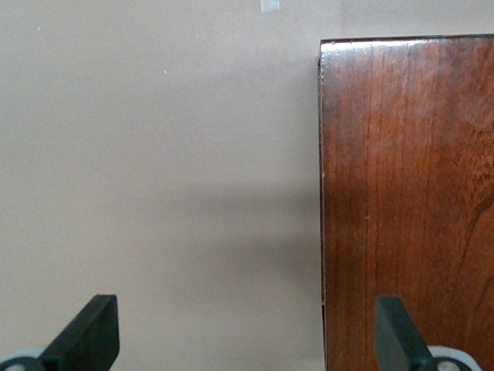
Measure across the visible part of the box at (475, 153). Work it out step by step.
Real size ≈ 27.7 cm
Edges: (475, 36), (475, 357)
Apparent size = 357 − 36 = 321 px
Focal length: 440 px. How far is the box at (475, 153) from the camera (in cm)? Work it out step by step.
Distance = focal length × real size ÷ apparent size = 440 × 27.7 ÷ 321 = 38.0 cm
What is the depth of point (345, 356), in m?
0.39
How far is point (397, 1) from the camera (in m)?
0.55
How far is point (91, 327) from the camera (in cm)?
13.0
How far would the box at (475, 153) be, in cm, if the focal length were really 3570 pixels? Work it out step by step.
Distance = focal length × real size ÷ apparent size = 3570 × 27.7 ÷ 321 = 308.1 cm
